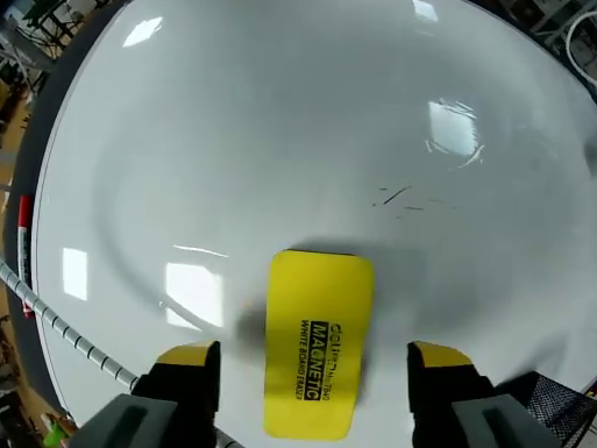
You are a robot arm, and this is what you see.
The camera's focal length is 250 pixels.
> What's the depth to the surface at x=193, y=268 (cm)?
about 13.5 cm
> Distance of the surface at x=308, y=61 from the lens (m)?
about 0.149 m
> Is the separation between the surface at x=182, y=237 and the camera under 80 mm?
no
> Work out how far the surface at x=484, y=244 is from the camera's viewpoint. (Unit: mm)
about 133 mm
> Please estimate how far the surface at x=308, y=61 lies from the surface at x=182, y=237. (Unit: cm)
about 14.7 cm
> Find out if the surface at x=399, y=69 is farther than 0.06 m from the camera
yes
